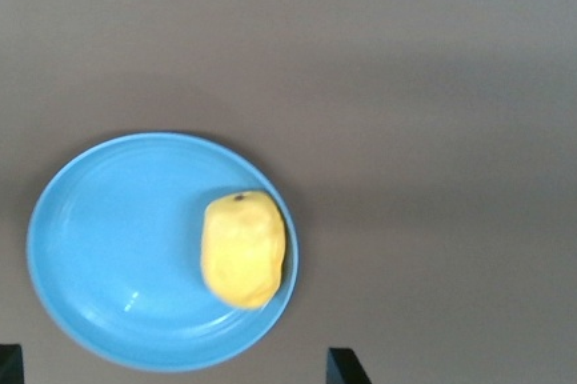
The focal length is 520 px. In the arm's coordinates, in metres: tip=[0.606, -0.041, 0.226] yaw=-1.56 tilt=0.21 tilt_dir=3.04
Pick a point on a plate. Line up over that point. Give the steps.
Plate: pixel (113, 236)
Spot straight below the gripper: (202, 157)
Gap right in the image ~ -0.070 m
Gap up in the image ~ -0.064 m
Image right, in the arm's axes = (cos(yaw), sin(yaw)) = (cos(-1.56), sin(-1.56)) = (0.011, -1.000)
Image up, in the arm's axes = (-sin(yaw), cos(yaw)) = (1.000, 0.011)
Move = gap right * image right + gap up * image up = -0.070 * (0.011, -1.000) + (-0.064) * (1.000, 0.011) = (-0.065, 0.069) m
Target = tip + move = (0.606, -0.041) + (-0.065, 0.069) = (0.541, 0.028) m
Distance to move = sqrt((-0.065)**2 + 0.069**2) = 0.095 m
Lined up already (within 0.02 m)? 0.095 >= 0.02, so no
